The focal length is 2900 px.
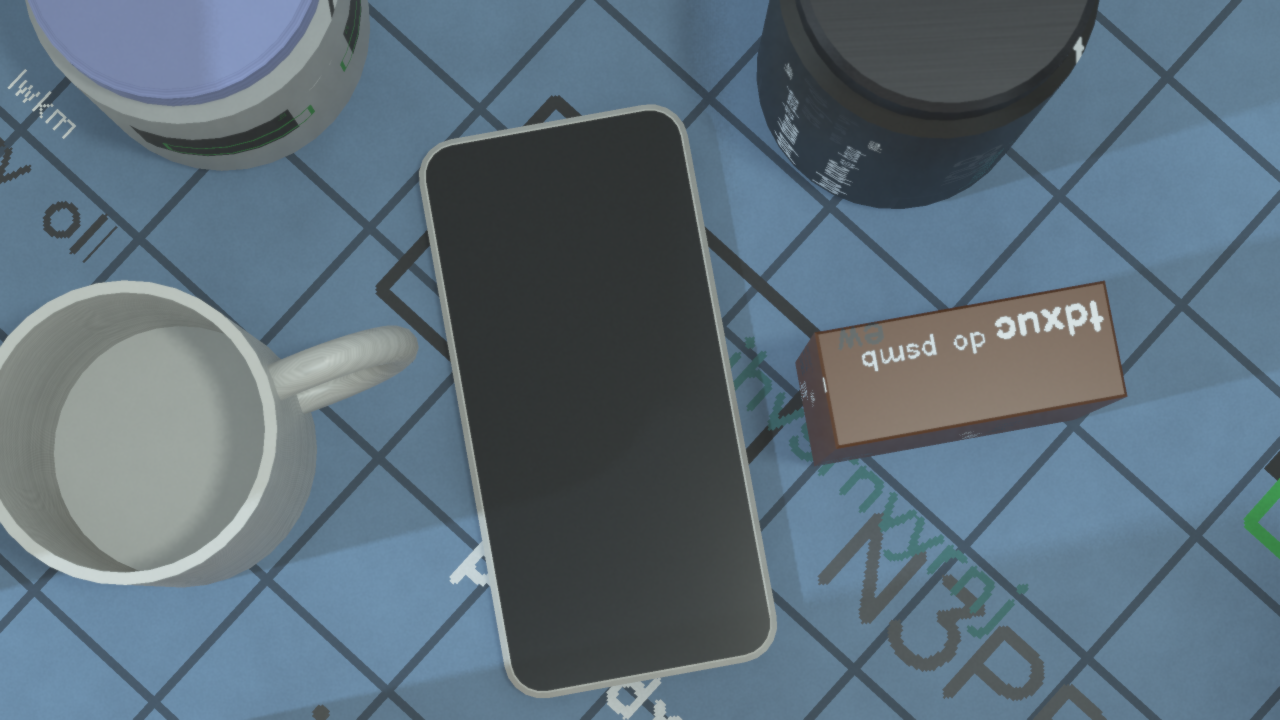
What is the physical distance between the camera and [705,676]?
80.8 cm

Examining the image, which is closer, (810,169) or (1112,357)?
(1112,357)

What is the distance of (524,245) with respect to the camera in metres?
0.810

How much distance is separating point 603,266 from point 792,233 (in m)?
0.055

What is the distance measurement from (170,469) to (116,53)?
0.141m

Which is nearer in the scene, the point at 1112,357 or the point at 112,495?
the point at 1112,357

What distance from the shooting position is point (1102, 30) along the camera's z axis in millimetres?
824

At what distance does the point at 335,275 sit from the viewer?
0.818 m

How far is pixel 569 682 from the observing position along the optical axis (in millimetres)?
800

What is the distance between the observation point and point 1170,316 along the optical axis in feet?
2.681

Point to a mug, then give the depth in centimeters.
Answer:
(164, 433), 81.0 centimeters

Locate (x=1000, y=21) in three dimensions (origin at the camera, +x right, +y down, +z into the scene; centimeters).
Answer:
(8.4, -7.9, 67.4)

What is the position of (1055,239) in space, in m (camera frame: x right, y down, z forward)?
(0.117, -0.034, 0.819)

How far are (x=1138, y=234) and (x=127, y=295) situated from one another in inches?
11.21

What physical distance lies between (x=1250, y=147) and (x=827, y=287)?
4.98 inches

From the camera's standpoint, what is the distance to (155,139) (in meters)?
0.772

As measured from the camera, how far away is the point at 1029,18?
674 mm
